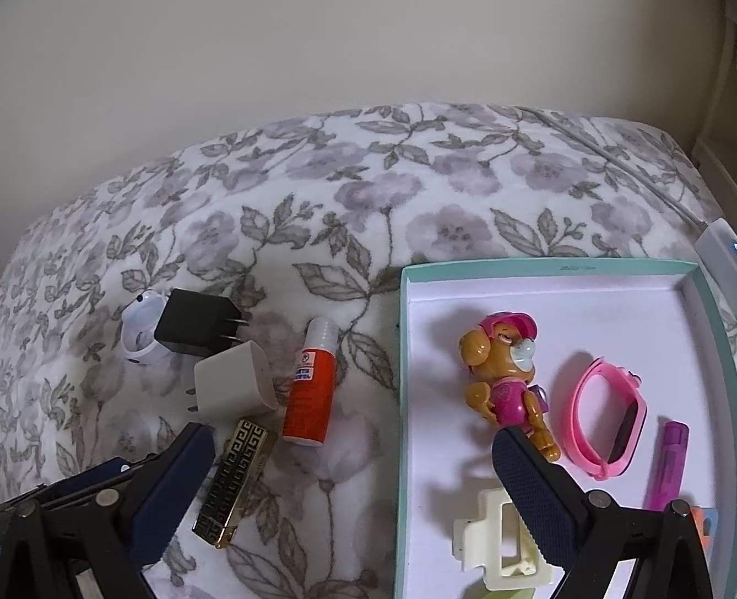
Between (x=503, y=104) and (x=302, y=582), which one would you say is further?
(x=503, y=104)

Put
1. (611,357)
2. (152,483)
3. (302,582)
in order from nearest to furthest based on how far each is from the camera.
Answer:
(152,483)
(302,582)
(611,357)

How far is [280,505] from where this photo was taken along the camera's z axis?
0.527ft

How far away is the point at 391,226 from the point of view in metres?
0.251

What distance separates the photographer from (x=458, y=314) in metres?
0.202

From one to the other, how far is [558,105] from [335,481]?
0.458 metres

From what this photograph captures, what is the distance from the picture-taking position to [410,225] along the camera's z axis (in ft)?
0.812

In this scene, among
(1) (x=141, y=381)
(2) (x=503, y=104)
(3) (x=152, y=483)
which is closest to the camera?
(3) (x=152, y=483)

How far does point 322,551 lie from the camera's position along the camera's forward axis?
0.144 meters

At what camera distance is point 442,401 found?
17.7 centimetres

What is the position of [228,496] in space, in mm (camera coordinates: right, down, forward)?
(-77, 108, 153)

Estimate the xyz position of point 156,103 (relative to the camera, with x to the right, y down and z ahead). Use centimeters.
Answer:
(-29.2, -28.6, 35.1)

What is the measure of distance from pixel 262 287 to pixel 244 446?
117mm

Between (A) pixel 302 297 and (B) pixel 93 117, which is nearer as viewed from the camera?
(A) pixel 302 297

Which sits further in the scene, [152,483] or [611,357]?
[611,357]

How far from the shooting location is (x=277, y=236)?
26.6cm

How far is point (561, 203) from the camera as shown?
0.239 m

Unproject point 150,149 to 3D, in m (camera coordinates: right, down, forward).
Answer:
(-0.333, -0.244, 0.411)

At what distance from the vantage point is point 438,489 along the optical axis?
6.00 inches

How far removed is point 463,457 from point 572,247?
0.554 ft

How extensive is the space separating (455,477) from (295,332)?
13.3cm

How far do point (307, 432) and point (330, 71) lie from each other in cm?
37.8

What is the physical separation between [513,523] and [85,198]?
28.64 inches
